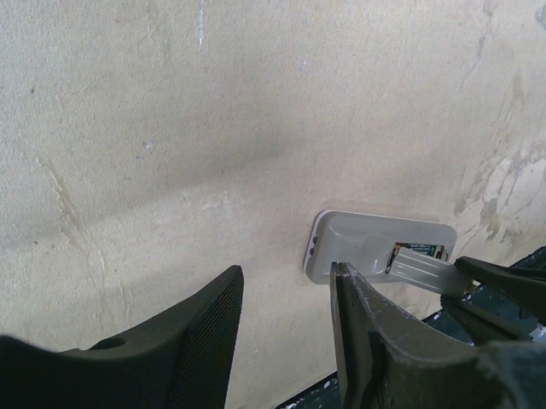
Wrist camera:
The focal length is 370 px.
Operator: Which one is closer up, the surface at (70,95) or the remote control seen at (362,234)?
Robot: The surface at (70,95).
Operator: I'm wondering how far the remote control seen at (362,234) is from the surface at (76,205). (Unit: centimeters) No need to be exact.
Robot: 16 centimeters.
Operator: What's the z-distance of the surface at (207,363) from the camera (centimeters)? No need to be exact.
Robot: 10 centimeters.
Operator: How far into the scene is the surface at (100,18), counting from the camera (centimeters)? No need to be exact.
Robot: 16 centimeters.
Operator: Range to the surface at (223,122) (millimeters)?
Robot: 191 millimeters.
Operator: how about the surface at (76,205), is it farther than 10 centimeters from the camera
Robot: Yes.
